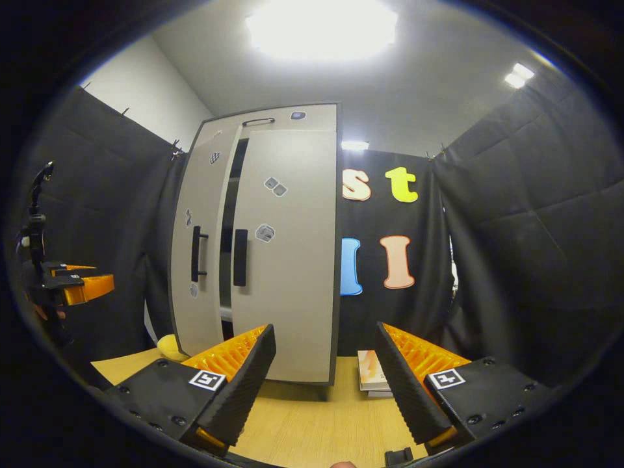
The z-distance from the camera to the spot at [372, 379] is 459 millimetres.
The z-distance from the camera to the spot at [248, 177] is 461 millimetres.
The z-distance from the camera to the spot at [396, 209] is 1036 millimetres.
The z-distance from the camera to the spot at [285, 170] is 466 millimetres.
